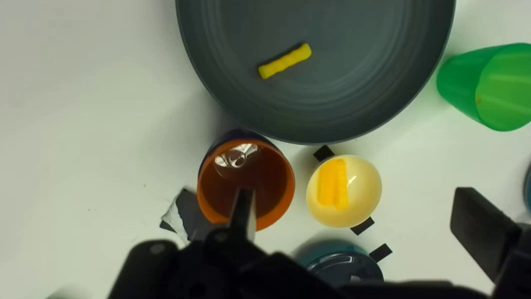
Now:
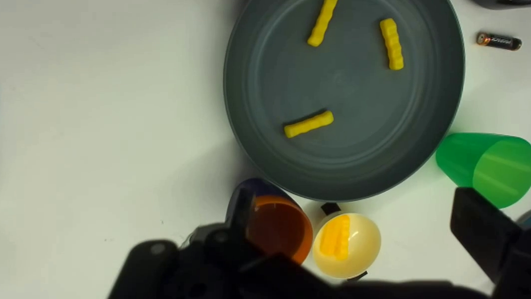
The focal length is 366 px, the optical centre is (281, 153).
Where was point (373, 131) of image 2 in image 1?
[360, 63]
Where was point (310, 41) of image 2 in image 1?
out of view
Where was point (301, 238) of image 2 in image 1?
[285, 183]
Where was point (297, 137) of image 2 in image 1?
[273, 77]
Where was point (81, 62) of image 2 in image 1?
[26, 19]
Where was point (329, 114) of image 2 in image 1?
[306, 47]
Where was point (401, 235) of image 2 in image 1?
[407, 177]
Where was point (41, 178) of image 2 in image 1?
[9, 151]
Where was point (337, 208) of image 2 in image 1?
[330, 153]
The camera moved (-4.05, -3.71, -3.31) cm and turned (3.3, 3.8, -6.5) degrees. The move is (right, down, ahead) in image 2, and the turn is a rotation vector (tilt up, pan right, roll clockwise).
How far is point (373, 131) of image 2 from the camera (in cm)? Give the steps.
Match in image 1: (360, 63)
Lens distortion: small
Corrected for the turn = (360, 63) rotated by (-3.3, -3.8, 6.5) degrees = (342, 94)
Parallax in y = 94 - 131 = -37 px
Pixels from centre = 94 - 153 = -59 px
Depth = (focal length × move down - pixels from centre × move ahead) / parallax = (366 × (-3.71) - (-59) × (-3.31)) / (-37) = (-1357.86 - 195.29) / (-37) = -1553.15 / (-37) = 42.0 cm
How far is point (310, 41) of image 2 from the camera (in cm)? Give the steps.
Match in image 1: out of view, so can't triangulate
Estimated depth ≈ 35.9 cm
